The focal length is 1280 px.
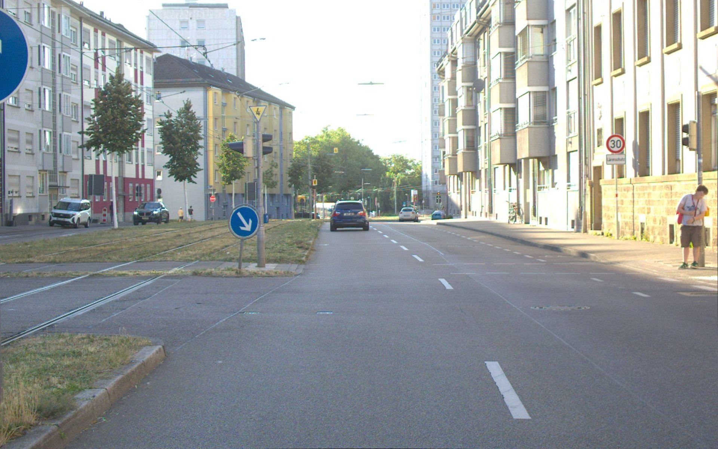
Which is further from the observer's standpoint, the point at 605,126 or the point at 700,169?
the point at 605,126

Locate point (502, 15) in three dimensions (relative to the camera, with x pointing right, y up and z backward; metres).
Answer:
(7.53, 10.46, -66.15)

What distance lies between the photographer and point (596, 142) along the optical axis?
45597 mm

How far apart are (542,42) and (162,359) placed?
4429cm

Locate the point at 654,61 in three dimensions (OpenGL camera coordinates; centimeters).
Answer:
(864, 455, -3711)

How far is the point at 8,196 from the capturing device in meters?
75.6

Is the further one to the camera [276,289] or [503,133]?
[503,133]

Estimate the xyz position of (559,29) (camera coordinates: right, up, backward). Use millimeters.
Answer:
(8467, 7869, -53430)

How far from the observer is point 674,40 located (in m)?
35.3

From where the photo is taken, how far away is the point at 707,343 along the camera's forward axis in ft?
43.7

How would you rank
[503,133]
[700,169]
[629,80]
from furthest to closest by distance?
[503,133] → [629,80] → [700,169]

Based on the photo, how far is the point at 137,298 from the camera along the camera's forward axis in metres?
18.6

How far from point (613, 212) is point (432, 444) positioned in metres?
38.0

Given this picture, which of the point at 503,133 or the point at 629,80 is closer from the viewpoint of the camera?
the point at 629,80

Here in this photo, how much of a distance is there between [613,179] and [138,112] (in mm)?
26830

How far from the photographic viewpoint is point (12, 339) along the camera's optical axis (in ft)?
42.8

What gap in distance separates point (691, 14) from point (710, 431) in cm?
2665

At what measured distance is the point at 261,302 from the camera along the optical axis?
18058 mm

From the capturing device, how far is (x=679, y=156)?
34911mm

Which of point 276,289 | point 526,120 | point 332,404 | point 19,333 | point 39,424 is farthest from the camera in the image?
point 526,120

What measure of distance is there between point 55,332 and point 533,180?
4916cm

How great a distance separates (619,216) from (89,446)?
35984 mm

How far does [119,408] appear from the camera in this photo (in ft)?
29.7
